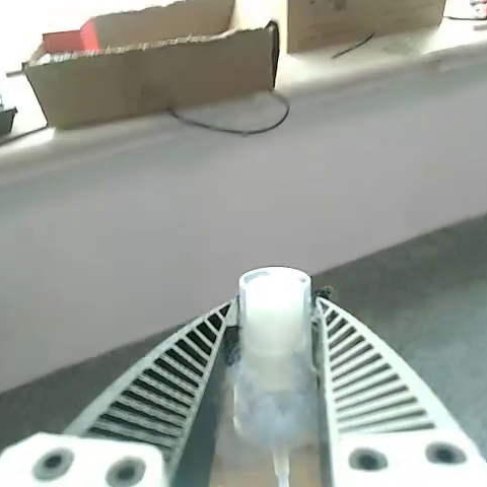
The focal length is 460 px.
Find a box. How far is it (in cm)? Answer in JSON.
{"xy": [179, 55], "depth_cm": 33.3}
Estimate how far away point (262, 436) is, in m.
0.124
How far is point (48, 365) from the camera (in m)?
0.504
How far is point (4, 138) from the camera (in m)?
0.349
